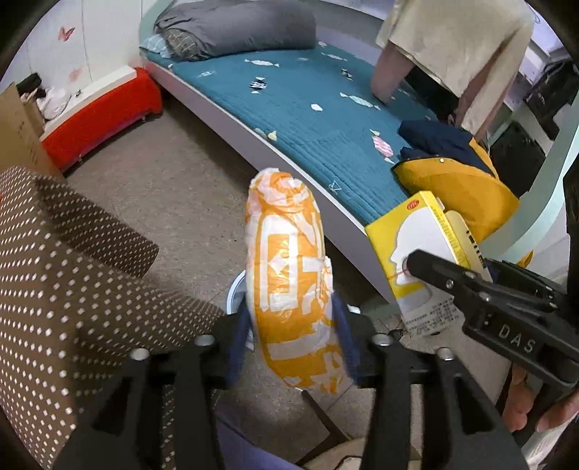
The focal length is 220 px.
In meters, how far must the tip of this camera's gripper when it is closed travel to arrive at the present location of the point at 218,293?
0.699

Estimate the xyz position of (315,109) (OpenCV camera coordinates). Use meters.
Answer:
(0.081, -0.443, 0.646)

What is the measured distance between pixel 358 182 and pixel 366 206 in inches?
2.82

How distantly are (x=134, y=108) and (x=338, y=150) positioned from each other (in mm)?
1236

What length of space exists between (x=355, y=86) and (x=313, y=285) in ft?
3.533

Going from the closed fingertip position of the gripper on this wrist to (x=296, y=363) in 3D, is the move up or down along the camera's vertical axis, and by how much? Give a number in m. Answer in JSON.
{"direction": "down", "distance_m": 0.022}

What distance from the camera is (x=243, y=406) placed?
60.1 centimetres

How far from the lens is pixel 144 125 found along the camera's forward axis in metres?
1.052

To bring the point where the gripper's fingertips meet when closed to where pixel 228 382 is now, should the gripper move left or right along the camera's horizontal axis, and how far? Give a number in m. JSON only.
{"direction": "left", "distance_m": 0.020}

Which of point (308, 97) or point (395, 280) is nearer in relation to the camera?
point (395, 280)

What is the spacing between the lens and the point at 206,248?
821mm

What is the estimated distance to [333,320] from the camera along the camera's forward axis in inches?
3.93

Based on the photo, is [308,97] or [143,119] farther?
[143,119]

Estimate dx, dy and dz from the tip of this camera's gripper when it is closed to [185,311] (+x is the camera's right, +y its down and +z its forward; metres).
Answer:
(-0.138, 0.056, 0.129)

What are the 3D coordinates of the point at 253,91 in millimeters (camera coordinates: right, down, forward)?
(-132, -530, 646)

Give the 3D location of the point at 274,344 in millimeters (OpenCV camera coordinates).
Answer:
(-8, 47, 95)

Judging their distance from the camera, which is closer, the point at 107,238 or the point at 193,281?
the point at 107,238

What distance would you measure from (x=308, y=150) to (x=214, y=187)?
0.562 metres

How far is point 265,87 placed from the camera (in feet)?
2.206

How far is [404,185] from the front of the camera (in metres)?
0.521

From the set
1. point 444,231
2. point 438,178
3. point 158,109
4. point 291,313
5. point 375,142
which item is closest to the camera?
point 291,313

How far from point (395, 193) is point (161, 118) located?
4.656ft

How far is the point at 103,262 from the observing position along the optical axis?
25.3 centimetres

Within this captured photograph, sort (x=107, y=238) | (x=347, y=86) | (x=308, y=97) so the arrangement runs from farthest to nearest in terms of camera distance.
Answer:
(x=347, y=86)
(x=308, y=97)
(x=107, y=238)

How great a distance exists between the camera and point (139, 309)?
0.548 ft

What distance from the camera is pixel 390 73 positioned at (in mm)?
605

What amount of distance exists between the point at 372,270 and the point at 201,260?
23.78 inches
